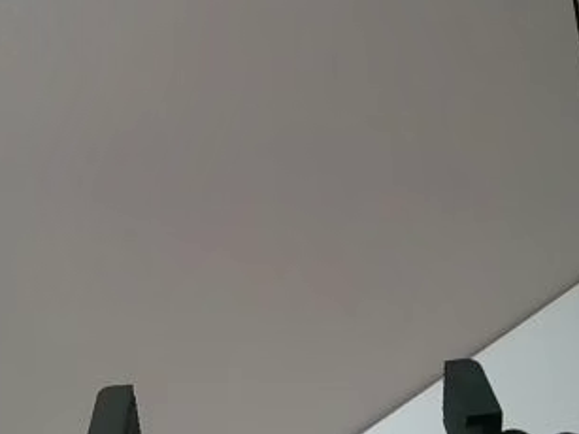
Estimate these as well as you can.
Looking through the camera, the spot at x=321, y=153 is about 377 millimeters away.
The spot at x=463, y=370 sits 177 millimeters from the camera.
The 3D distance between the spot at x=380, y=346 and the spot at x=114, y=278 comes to 161 millimeters.
